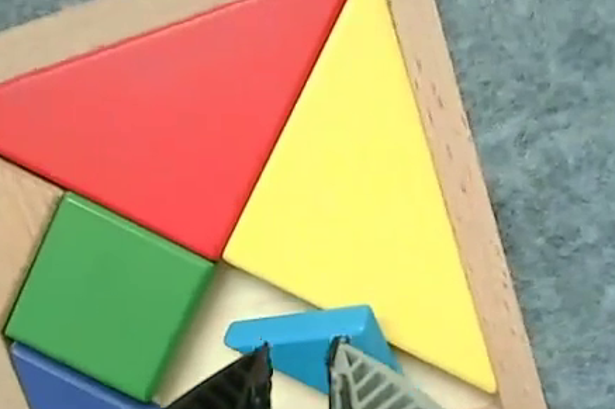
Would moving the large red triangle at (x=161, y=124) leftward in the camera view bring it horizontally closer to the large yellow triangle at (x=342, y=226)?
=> no
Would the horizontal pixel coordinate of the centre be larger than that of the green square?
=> yes
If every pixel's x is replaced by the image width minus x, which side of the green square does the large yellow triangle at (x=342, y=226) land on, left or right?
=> left
